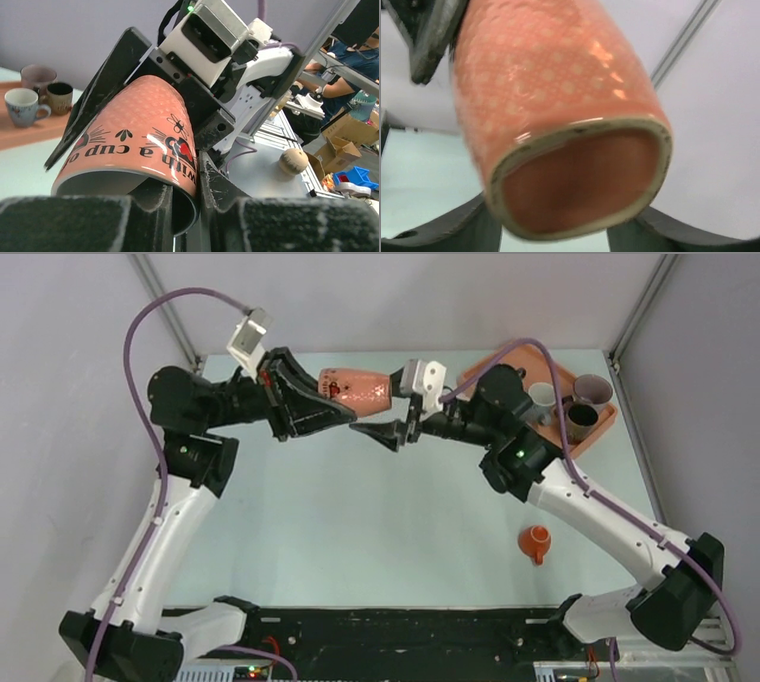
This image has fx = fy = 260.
Along the viewing direction, how far away is the mug at (x=552, y=98)? 54mm.
